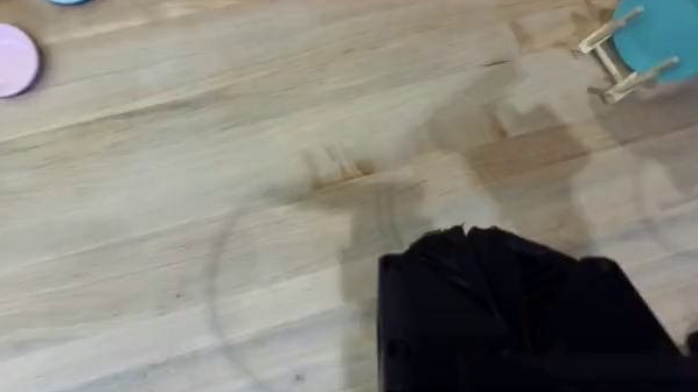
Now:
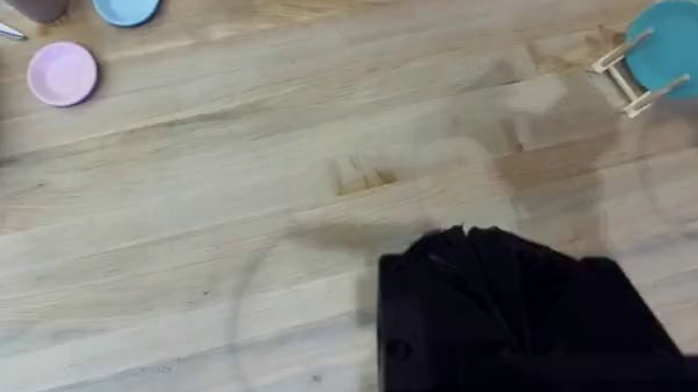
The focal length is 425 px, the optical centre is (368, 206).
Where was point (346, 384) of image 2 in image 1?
[328, 381]
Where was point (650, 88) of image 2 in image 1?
[637, 69]
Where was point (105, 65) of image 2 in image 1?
[48, 50]
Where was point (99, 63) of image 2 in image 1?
[41, 47]
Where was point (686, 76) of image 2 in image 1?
[675, 58]
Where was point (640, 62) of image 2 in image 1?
[627, 42]
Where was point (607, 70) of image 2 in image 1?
[593, 50]
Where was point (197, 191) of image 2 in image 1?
[163, 189]
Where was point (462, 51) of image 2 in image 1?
[443, 30]
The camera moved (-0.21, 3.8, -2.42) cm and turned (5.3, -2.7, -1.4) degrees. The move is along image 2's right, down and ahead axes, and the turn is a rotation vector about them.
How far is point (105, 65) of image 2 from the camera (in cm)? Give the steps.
Same point in image 1: (48, 50)
Lens distortion: small
Without the rotation = (48, 50) rotated by (-5.3, 2.7, 1.4) degrees = (90, 91)
Parallax in y = 91 - 65 = 26 px
Pixels from centre = 91 - 206 = -115 px
Depth = (focal length * move down - pixels from centre * move ahead) / parallax = (425 * 3.8 - (-115) * (-2.42)) / 26 = (1615 - 278.3) / 26 = 1336.7 / 26 = 51.4 cm
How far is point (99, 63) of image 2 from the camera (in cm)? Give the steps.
Same point in image 1: (41, 47)
Lens distortion: small
Without the rotation = (41, 47) rotated by (-5.3, 2.7, 1.4) degrees = (84, 88)
Parallax in y = 88 - 63 = 25 px
Pixels from centre = 88 - 206 = -118 px
Depth = (focal length * move down - pixels from centre * move ahead) / parallax = (425 * 3.8 - (-118) * (-2.42)) / 25 = (1615 - 285.56) / 25 = 1329.44 / 25 = 53.2 cm
